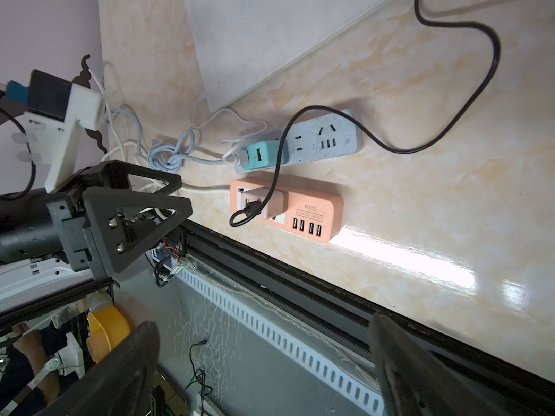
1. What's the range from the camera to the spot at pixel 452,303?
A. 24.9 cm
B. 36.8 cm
A
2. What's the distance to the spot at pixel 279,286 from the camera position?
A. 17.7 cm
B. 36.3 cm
B
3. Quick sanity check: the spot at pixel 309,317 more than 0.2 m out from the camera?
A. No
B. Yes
B
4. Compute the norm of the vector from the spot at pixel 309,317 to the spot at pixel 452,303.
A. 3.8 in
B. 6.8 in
B
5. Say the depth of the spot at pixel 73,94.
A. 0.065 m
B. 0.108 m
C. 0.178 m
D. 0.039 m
C
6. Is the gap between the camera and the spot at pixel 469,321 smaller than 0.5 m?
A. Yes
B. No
A
